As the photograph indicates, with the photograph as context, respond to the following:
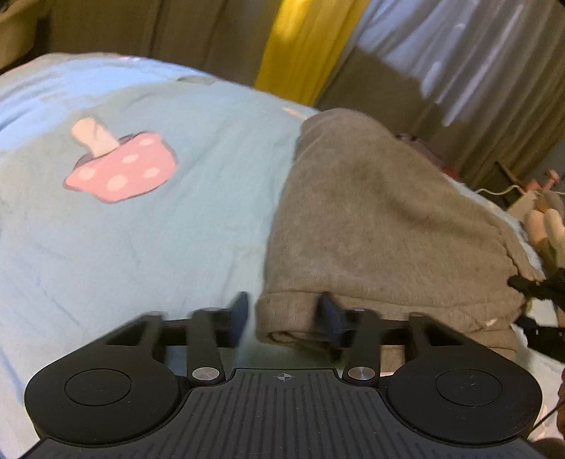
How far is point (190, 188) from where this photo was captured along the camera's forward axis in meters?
0.214

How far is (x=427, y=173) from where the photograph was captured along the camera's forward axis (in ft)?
0.770

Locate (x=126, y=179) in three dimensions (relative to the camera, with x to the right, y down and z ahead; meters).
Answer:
(-0.134, -0.047, 0.197)

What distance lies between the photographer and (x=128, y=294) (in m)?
0.148

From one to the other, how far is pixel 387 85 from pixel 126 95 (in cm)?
106.7

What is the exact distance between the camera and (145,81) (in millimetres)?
310

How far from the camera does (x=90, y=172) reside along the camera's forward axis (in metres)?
0.188

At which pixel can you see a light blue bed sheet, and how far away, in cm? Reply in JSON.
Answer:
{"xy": [141, 247], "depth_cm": 17.0}

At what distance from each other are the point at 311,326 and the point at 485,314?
0.573 feet

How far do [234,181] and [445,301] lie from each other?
0.694 feet

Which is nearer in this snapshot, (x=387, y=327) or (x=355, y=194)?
(x=387, y=327)

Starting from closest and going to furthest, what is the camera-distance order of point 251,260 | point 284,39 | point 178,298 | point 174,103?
point 178,298 < point 251,260 < point 174,103 < point 284,39

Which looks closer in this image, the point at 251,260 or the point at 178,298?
the point at 178,298

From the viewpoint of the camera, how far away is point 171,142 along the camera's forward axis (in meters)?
0.240

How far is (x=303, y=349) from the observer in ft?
0.558

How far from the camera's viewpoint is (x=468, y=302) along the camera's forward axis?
174 millimetres

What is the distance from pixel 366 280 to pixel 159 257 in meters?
0.141

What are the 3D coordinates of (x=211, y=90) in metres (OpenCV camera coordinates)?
(-0.109, -0.219, 0.352)
